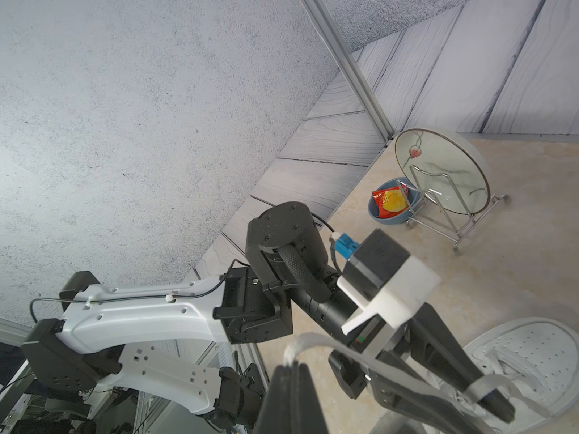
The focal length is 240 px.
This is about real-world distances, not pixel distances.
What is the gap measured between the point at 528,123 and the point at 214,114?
65.5cm

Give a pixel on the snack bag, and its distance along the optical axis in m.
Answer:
(388,199), 0.562 m

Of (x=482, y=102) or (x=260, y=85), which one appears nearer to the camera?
(x=482, y=102)

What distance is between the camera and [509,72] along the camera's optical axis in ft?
1.424

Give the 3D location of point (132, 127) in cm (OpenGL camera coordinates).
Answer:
(-34.9, 18.3, -55.4)

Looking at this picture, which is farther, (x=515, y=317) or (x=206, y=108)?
(x=206, y=108)

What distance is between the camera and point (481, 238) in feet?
1.373

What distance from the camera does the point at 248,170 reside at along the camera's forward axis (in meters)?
0.687

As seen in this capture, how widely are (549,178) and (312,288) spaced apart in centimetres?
46.2

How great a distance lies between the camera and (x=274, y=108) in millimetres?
671

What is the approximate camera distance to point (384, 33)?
56.2 cm

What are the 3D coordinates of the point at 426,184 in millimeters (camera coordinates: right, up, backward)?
(260, 56, -462)

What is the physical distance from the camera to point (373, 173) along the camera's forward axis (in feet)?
2.350

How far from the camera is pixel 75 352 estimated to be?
281mm

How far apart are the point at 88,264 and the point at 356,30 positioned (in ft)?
2.762

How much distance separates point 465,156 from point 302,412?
39.5 cm

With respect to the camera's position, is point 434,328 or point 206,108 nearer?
point 434,328

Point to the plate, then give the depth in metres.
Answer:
(441,169), 0.408 metres

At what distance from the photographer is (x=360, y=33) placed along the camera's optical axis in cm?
61.6
